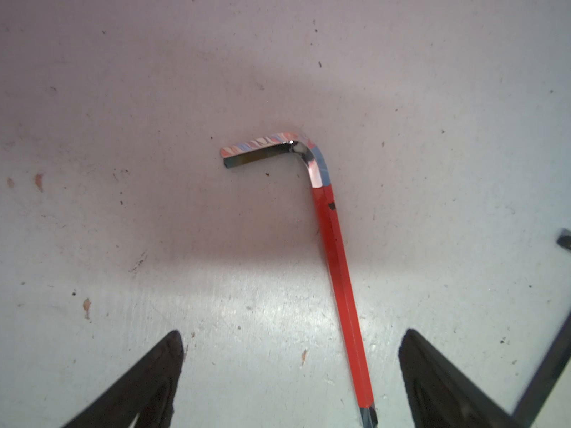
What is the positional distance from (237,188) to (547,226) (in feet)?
0.64

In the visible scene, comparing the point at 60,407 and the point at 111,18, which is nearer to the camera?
the point at 111,18

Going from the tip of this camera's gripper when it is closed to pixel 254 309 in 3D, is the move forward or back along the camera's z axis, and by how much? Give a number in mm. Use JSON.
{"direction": "forward", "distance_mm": 44}

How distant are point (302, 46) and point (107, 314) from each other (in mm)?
167

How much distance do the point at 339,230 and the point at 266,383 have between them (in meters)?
0.10

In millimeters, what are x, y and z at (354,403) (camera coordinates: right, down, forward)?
(44, 113, 154)

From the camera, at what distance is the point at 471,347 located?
0.16m

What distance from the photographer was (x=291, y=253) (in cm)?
13.6

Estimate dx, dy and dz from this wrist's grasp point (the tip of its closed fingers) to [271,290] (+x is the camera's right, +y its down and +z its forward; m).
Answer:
(-0.009, -0.008, 0.043)

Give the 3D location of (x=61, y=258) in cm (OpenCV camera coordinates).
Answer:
(-11.5, 2.1, 12.5)

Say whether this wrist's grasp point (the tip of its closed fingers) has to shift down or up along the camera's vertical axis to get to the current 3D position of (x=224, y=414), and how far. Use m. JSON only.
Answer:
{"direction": "down", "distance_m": 0.064}

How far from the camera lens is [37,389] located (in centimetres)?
13.3

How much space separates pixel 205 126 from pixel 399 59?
107 mm

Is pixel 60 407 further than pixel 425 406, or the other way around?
pixel 60 407

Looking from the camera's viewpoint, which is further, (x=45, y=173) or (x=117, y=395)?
(x=45, y=173)

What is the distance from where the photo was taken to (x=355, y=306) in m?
0.14

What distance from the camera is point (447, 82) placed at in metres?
0.13

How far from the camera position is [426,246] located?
0.468 ft

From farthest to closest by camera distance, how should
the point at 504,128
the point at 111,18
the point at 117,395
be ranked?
1. the point at 504,128
2. the point at 111,18
3. the point at 117,395

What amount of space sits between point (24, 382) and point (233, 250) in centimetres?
13.0

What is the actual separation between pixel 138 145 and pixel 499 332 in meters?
0.24

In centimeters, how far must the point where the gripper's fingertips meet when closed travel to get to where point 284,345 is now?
5.4

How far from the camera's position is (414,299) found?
0.483ft

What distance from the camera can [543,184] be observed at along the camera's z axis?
14.4cm

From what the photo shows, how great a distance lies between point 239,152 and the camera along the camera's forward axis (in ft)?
0.39

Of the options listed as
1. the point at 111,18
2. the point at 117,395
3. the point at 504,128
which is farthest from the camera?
the point at 504,128

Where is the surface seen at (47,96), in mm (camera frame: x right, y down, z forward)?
(-112, -52, 113)
